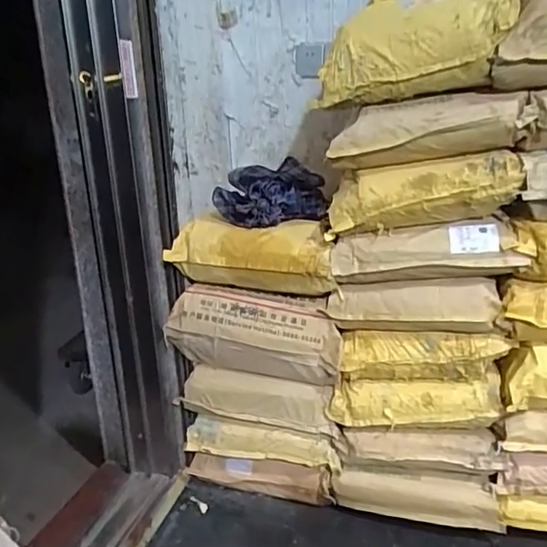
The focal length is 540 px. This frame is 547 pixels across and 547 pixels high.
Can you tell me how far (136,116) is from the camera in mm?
1298

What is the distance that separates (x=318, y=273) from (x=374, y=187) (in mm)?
236

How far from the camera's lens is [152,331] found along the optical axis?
1451 mm

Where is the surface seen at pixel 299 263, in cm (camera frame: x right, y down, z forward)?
(6.1, -2.3, 128.1)

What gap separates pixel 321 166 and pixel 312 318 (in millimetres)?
481

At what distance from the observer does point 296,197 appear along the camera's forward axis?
141.4 cm

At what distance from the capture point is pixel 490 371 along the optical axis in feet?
4.272

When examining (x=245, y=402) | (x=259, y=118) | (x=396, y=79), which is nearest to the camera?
(x=396, y=79)

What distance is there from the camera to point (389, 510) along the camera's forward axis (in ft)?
4.473

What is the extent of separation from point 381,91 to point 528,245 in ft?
1.491

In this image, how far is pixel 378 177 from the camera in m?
1.209

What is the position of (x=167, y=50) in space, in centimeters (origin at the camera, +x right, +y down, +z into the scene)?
(-25.2, -53.0, 129.4)

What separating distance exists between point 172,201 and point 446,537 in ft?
3.467

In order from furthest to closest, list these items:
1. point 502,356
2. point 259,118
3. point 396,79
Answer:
1. point 259,118
2. point 502,356
3. point 396,79

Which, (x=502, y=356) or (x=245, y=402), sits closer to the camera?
(x=502, y=356)

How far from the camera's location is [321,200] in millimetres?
1419

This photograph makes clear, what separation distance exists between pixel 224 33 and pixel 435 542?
4.818ft

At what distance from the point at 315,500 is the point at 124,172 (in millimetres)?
974

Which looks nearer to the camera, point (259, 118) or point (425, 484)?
point (425, 484)

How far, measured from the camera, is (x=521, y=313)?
3.924 feet

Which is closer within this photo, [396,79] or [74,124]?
[396,79]

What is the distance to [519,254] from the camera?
1.173 m

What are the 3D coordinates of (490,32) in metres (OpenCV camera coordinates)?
(0.439, -0.488, 1.101)
